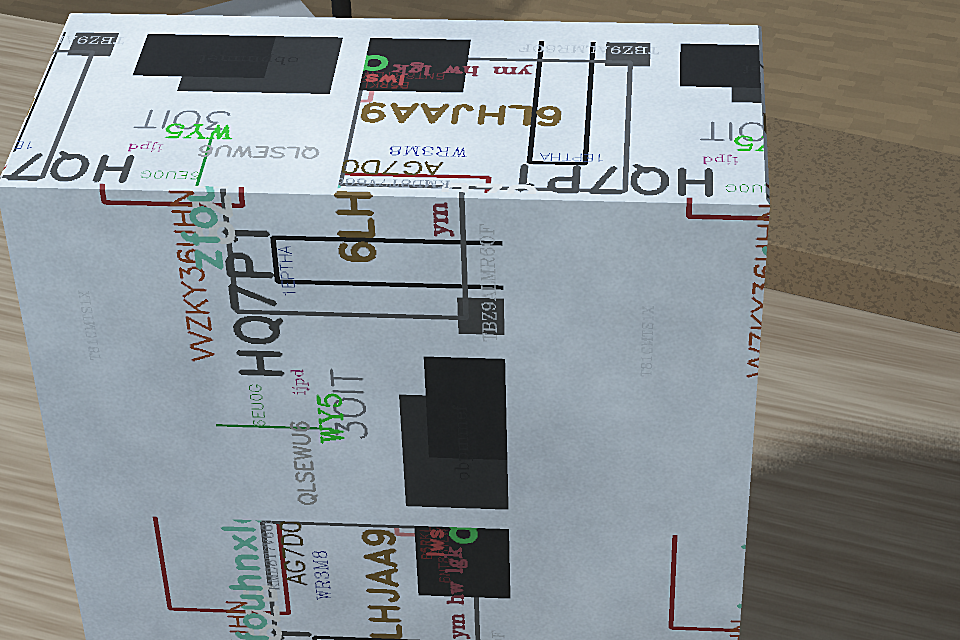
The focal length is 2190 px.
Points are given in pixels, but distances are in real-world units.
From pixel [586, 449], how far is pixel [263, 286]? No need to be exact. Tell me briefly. Close to 8 cm.
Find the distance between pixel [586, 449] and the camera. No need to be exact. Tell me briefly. Close to 47 cm.
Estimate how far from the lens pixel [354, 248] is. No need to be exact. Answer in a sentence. That's 44 cm.
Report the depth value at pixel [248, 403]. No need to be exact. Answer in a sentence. Its depth is about 47 cm.
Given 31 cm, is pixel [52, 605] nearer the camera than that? Nope
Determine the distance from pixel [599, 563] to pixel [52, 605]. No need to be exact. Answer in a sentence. That's roughly 22 cm.
